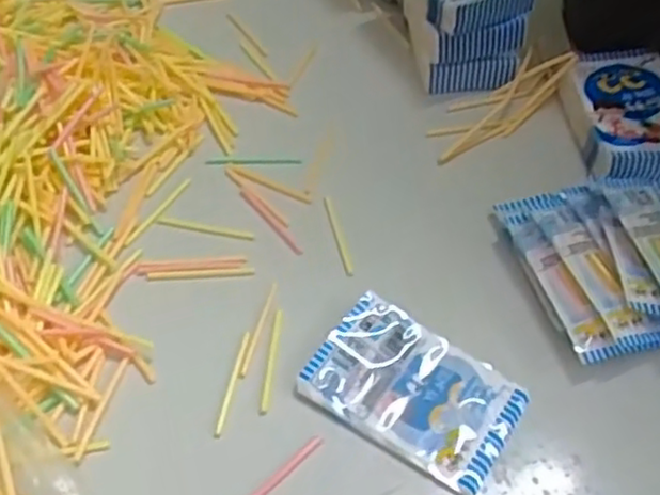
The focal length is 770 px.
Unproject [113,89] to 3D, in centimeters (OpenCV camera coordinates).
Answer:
(-14.7, -10.8, 52.7)

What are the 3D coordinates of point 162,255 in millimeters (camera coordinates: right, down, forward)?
(-101, 5, 469)

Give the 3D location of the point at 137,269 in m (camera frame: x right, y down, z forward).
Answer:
(-0.115, 0.013, 0.462)

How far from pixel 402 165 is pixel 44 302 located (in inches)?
9.45

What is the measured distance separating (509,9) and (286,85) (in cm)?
16.6

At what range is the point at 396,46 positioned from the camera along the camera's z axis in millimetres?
597

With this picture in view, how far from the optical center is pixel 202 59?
1.869 feet

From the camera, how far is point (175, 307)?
0.448 m

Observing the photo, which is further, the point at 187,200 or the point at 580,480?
the point at 187,200

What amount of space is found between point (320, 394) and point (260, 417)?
34mm

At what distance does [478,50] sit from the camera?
544mm

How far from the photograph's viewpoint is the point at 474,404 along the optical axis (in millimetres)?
405

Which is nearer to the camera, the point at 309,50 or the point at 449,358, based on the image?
the point at 449,358

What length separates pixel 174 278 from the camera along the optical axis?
1.512 ft

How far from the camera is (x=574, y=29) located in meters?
0.587

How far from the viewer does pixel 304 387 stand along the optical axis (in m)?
0.413

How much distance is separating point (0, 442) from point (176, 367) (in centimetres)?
9.5

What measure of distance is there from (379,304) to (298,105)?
0.608 feet

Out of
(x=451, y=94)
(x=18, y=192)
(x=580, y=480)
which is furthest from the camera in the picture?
(x=451, y=94)

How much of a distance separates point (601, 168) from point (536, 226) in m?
0.081

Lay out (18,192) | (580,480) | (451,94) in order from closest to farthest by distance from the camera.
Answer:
(580,480) → (18,192) → (451,94)

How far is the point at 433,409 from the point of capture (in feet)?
1.331

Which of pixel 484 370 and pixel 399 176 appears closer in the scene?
pixel 484 370
